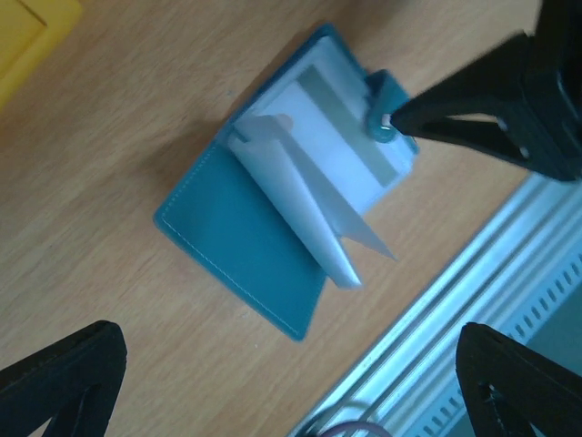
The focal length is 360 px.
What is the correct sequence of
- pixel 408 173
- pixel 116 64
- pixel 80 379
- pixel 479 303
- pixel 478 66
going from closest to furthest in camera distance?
pixel 80 379 < pixel 478 66 < pixel 116 64 < pixel 408 173 < pixel 479 303

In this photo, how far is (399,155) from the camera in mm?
219

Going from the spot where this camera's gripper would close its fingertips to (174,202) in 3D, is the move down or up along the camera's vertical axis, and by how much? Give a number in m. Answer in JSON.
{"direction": "up", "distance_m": 0.040}

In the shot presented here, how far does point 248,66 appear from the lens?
7.70 inches

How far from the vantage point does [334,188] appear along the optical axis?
6.70 inches

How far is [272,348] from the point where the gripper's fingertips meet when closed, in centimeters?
15.8

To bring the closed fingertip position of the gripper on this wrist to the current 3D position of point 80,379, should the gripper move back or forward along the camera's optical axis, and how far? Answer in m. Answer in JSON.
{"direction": "back", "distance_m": 0.020}

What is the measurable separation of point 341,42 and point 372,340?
20.8 cm

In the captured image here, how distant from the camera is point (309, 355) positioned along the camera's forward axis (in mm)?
254

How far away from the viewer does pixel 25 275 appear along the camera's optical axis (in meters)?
0.18

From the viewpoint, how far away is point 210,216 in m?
0.16

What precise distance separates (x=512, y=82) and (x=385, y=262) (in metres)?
0.17

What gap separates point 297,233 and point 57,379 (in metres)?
0.13

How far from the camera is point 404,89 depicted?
0.696 feet

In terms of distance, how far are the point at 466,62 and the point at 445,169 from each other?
0.07 metres

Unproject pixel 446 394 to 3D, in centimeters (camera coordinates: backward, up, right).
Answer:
(-30.5, -15.4, 13.7)

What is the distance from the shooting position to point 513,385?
0.07 m

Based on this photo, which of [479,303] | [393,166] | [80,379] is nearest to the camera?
[80,379]

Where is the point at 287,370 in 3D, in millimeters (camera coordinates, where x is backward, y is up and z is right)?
(-251, -110, 0)

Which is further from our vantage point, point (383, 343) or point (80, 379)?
point (383, 343)

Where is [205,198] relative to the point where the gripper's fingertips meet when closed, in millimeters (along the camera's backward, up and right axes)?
(-69, 42, -39)

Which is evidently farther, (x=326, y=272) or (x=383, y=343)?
(x=383, y=343)

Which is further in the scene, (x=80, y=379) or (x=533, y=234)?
(x=533, y=234)

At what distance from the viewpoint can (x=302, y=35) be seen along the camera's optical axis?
0.20m

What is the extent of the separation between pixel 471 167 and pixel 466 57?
0.249 feet

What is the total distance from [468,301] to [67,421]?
0.955 feet

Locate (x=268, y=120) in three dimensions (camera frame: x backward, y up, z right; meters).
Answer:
(-0.166, 0.044, -0.009)
